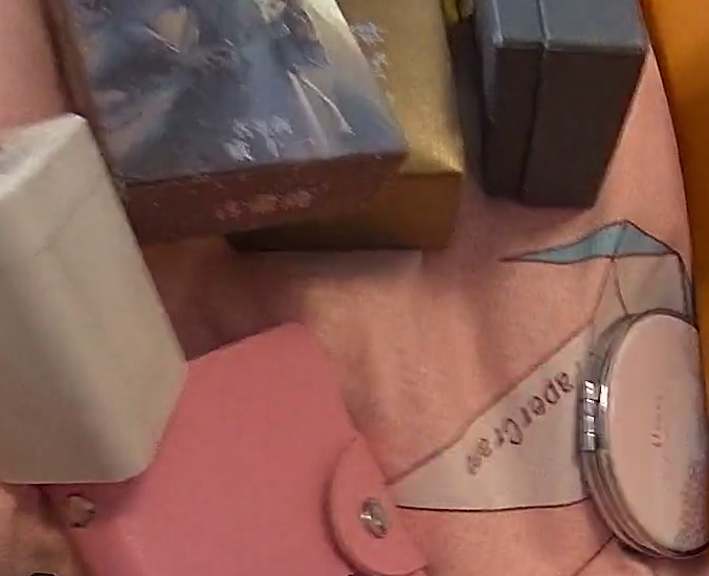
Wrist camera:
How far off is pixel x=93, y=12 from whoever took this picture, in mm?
145 mm
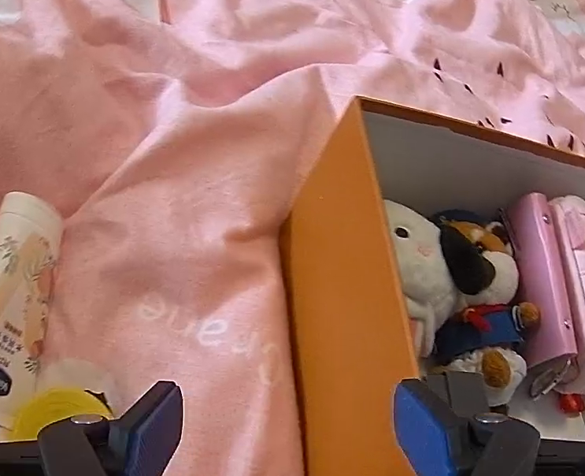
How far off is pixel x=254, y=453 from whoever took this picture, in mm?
264 mm
